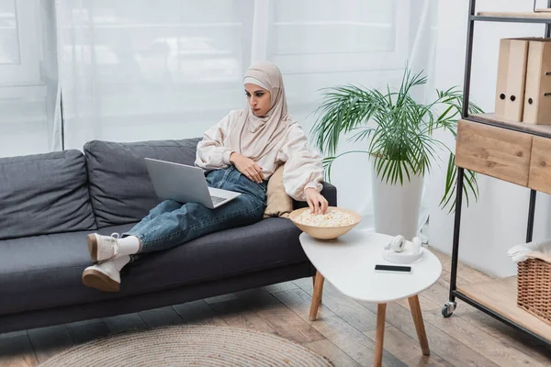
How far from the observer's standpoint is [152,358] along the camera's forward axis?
2766mm

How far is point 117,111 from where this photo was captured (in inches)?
143

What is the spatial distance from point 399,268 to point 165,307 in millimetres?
1169

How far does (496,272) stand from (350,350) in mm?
1159

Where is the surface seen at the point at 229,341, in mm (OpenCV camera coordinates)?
(-180, 613, 2904)

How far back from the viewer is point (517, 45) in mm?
2801

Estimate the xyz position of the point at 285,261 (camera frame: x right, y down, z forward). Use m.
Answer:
(0.04, 0.32, 3.12)

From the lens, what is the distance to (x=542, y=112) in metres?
2.78

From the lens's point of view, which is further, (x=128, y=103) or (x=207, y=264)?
(x=128, y=103)

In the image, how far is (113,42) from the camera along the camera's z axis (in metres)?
3.53

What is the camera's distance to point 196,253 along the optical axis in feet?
9.57

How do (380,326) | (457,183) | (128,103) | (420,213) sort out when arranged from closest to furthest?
(380,326) < (457,183) < (128,103) < (420,213)

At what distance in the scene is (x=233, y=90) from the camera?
12.8ft

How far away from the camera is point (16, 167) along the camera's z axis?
3.15 m

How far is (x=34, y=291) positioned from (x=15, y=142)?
105 centimetres

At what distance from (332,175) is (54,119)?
1581mm

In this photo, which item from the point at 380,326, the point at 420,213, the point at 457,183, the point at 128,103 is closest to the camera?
the point at 380,326

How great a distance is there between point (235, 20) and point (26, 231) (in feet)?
4.93

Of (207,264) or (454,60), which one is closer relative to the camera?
(207,264)

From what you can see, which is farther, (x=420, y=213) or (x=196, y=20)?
(x=420, y=213)

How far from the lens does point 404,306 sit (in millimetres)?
3268

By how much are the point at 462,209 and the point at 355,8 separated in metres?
1.23

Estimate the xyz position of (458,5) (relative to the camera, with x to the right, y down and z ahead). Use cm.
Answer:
(94, -91, 383)
